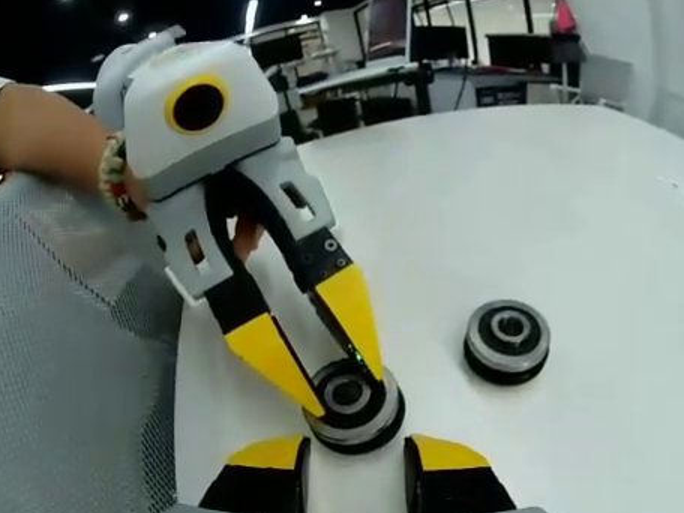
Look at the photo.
**Is pixel [272, 53] nearer to the point the photo was taken from than pixel [182, 476]?**
No

**what depth is pixel [239, 347] at
Give it in meters.**
0.113m, roughly.

**I need to know if pixel [173, 204] is closer than 0.3m to the camera.**
Yes

**hey which is further back, pixel [546, 65] or pixel [197, 192]**
That's pixel [546, 65].

**please estimate depth for pixel [395, 330]
Give it in meters.**
The depth is 0.168m.

**How far are pixel [197, 192] and pixel [173, 204] from each other (meters)?**
About 0.013m apart.

**How far do you reckon pixel [272, 53] is from pixel [239, 347] (meters)?**
Around 3.837m.

